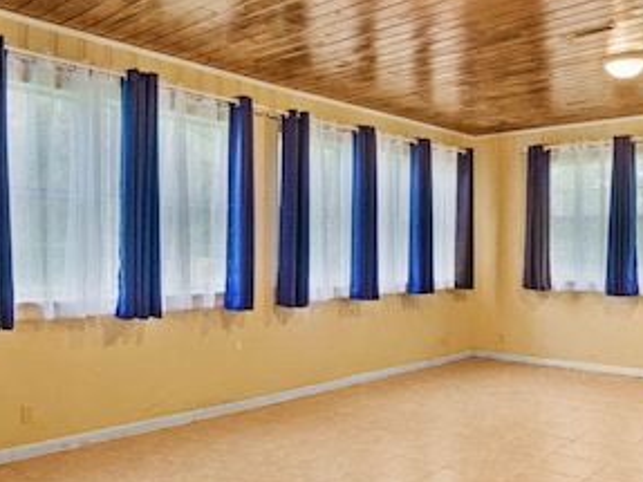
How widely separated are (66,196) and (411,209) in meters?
3.69

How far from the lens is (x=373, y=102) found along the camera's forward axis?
6.34 m

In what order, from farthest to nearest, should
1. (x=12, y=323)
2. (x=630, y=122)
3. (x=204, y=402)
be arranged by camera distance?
(x=630, y=122) → (x=204, y=402) → (x=12, y=323)

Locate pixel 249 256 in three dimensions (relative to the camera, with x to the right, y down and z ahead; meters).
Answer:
(-0.55, 0.13, 5.19)

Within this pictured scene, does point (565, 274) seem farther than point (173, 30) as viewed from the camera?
Yes

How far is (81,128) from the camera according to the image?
14.5 feet

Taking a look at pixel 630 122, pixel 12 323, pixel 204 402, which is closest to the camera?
pixel 12 323

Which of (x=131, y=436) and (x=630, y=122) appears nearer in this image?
(x=131, y=436)

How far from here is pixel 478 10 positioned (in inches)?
154

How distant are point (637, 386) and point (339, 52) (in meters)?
4.22

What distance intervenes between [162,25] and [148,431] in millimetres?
2762

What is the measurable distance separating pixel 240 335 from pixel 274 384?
59cm

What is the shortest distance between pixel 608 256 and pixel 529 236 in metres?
0.89

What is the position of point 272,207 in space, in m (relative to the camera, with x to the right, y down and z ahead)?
(-0.40, -0.27, 5.65)

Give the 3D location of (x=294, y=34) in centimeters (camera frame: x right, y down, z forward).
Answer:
(-17, -135, 445)

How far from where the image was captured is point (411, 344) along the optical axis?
7.09 metres

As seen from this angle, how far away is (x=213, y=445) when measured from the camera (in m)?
4.43

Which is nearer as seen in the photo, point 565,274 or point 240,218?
point 240,218

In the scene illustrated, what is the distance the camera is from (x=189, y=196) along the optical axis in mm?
4979

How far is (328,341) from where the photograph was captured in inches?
242

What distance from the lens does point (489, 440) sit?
4.50 m

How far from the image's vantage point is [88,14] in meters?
4.19

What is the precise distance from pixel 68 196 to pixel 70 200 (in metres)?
0.03
